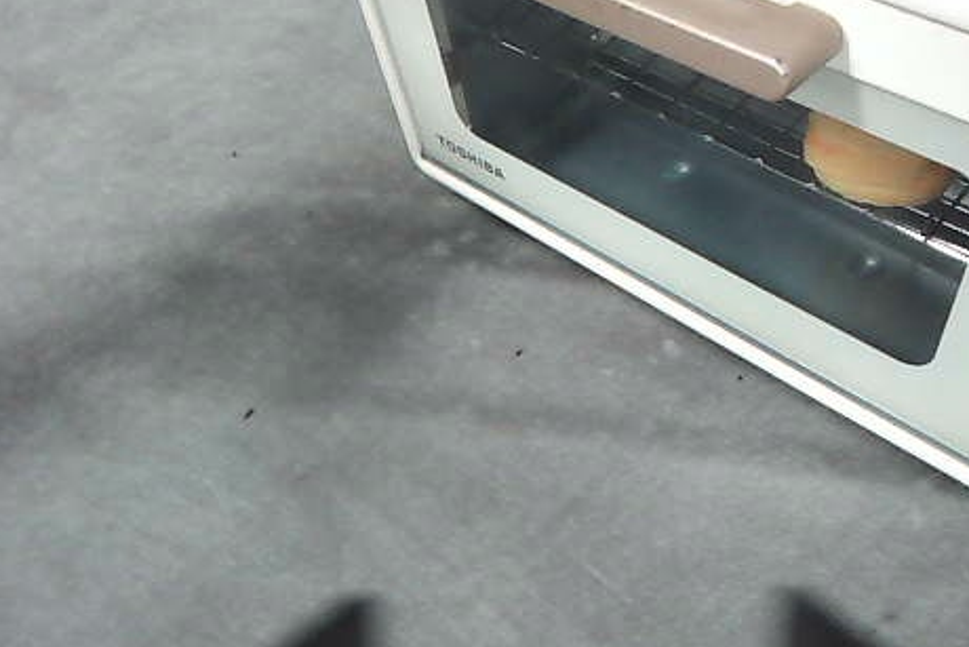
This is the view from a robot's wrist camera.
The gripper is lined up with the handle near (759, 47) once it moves 1.8in to the right and 2.6in up.
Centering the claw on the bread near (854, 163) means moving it 3.6in to the right and 1.1in up.
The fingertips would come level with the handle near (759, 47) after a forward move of 5.5in.
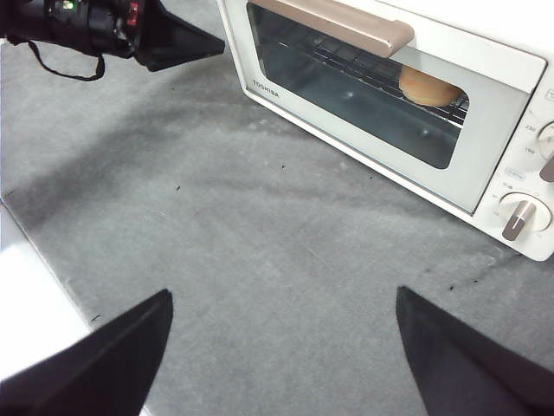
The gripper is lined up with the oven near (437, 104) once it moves 4.9in to the right and 1.3in up.
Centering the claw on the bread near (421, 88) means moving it 4.5in to the right and 1.8in up.
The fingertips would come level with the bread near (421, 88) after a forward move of 9.2in.
